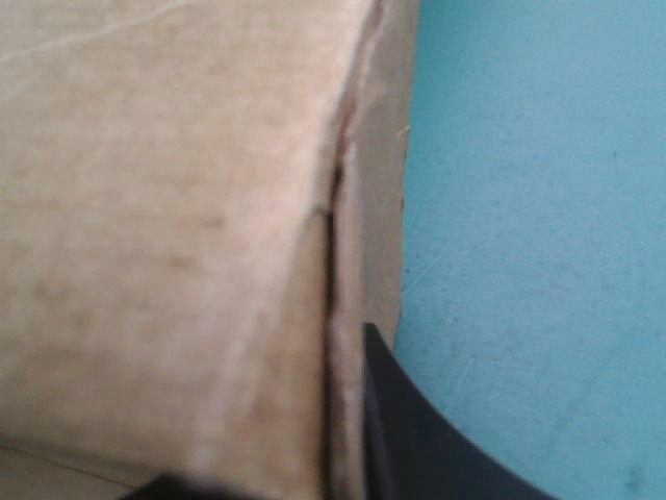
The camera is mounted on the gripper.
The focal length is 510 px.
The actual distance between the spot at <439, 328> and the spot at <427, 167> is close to 3.2 inches.
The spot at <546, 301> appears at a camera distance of 8.8 inches.
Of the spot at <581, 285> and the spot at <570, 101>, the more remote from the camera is the spot at <570, 101>.
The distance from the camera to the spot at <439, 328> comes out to 8.9 inches.
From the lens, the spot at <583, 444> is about 7.9 inches away.
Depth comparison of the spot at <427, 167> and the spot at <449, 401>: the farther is the spot at <427, 167>.
